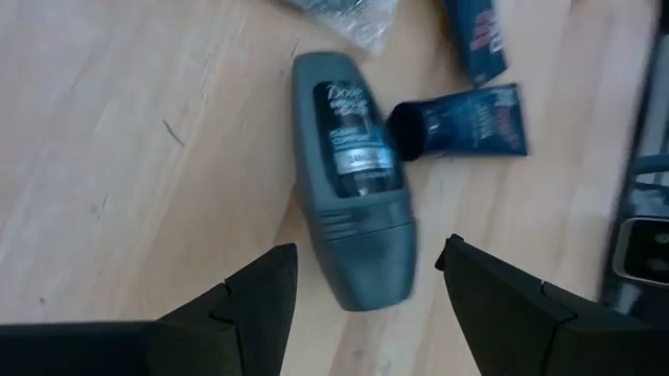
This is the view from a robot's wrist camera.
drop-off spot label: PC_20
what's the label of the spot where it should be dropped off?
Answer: PC_20
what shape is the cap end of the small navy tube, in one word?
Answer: round
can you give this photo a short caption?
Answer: gripper over toiletries on a wooden table
Tell me the up/down offset of the grey bottle at (350, 178) relative to the end effector's line of sight in the wrist image. Measure in mm.
Answer: 19 up
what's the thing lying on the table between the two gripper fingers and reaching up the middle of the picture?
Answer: it's a grey roll-on deodorant bottle with a dark label.
How far do the fingertips need to slide left or right to match up with the navy sachets at (465, 120)? Measure in mm.
Answer: 54 to the right
